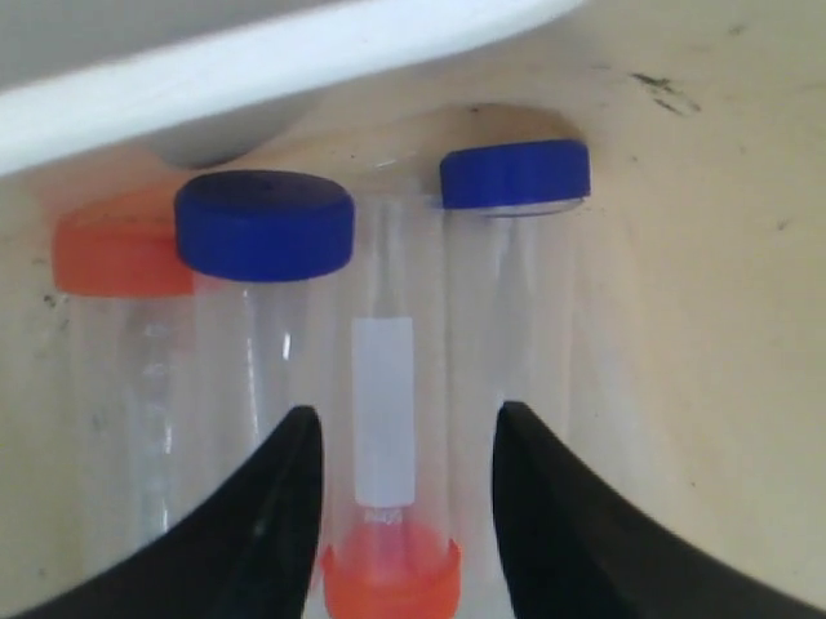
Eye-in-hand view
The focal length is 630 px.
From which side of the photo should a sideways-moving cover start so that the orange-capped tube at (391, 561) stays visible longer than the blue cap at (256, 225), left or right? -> Left
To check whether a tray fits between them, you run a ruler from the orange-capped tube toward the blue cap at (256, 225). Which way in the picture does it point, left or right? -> Left
